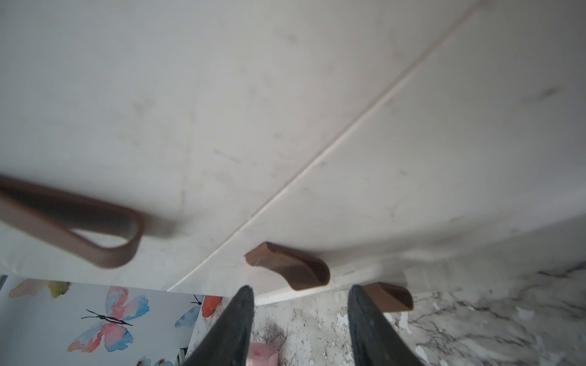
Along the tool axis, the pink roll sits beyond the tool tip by 8.0 centimetres.
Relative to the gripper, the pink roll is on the left.
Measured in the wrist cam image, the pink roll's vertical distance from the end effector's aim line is 20.2 centimetres down.
